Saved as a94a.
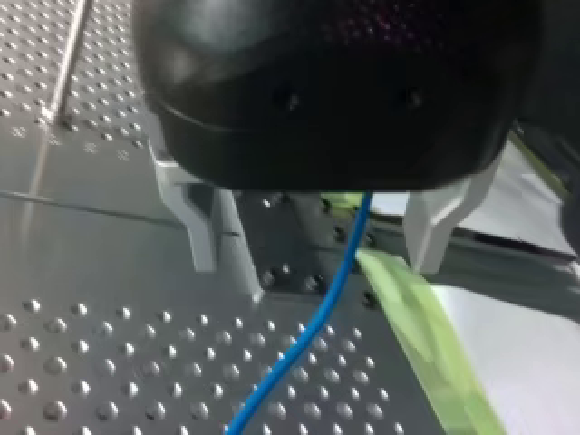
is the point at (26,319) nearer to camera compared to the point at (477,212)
Yes
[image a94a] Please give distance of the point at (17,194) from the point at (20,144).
About 4.3 cm
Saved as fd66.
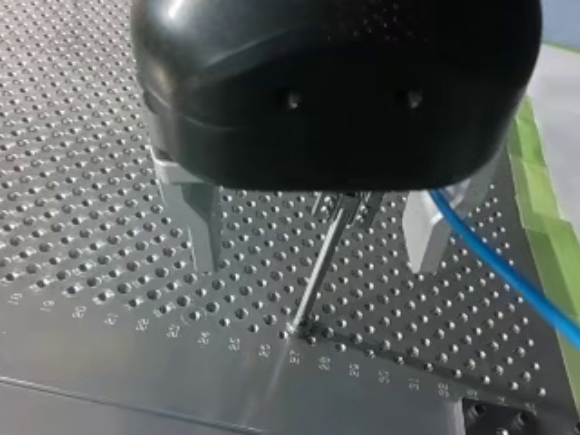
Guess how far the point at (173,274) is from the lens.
About 38.0 cm
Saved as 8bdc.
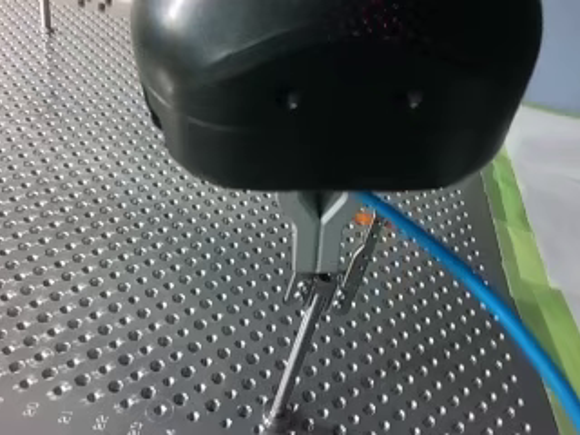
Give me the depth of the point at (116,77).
About 64.2 cm
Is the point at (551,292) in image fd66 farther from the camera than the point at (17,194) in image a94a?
Yes
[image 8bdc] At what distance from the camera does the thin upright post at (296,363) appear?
About 30.1 cm
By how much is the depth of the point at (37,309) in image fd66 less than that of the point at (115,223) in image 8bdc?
10.5 cm
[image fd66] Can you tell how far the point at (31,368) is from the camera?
About 31.0 cm
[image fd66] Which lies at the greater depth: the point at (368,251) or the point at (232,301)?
The point at (368,251)
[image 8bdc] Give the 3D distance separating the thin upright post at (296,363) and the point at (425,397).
About 12.7 cm
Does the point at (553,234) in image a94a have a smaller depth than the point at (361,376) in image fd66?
No
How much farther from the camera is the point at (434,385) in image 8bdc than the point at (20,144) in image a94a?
7.9 cm
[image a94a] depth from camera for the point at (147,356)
About 24.7 cm
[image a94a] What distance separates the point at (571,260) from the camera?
About 58.9 cm
